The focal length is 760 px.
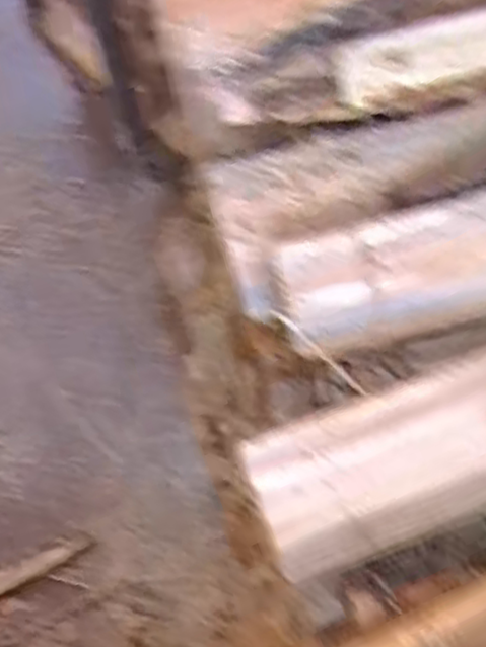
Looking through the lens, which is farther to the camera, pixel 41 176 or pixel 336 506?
pixel 41 176

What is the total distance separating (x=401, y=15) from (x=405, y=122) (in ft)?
0.19

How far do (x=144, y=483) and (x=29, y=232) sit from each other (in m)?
0.59

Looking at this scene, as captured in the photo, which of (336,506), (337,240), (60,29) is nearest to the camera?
(336,506)

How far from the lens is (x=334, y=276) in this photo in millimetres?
421

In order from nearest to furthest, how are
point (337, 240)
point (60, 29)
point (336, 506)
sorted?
point (336, 506) < point (337, 240) < point (60, 29)

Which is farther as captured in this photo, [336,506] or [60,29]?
[60,29]

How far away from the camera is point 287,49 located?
1.306ft

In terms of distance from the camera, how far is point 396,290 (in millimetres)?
421

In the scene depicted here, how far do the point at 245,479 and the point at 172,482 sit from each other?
0.88 m

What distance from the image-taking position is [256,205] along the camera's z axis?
1.417 feet

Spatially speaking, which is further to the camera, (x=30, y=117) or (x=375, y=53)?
(x=30, y=117)

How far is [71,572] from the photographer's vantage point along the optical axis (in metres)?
1.19

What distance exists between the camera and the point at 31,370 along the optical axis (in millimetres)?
1378

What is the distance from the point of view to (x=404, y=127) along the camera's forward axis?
43.7 cm

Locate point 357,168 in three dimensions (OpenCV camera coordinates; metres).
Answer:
(0.065, -0.088, 0.436)

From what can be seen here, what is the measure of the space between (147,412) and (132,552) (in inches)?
9.26

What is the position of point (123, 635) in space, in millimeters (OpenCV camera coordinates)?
(-182, 474, 1141)

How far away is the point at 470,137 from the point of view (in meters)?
0.44

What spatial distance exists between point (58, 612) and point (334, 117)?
0.98 m

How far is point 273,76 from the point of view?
1.306 feet

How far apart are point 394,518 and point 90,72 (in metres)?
1.33

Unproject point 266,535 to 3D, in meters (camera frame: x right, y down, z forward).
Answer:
(0.011, 0.104, 0.371)
